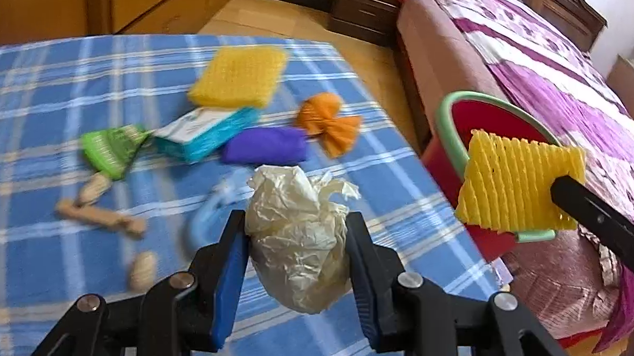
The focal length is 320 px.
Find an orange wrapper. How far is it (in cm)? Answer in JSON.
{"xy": [331, 126], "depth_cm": 32.4}
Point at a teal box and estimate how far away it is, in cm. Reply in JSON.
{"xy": [205, 131], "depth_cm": 24.9}
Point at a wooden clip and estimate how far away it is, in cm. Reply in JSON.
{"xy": [103, 218], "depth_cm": 19.5}
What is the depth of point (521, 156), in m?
0.154
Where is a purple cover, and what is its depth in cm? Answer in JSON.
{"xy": [567, 84], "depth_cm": 109.2}
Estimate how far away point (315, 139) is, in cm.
32.9
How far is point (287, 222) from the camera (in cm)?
9.8
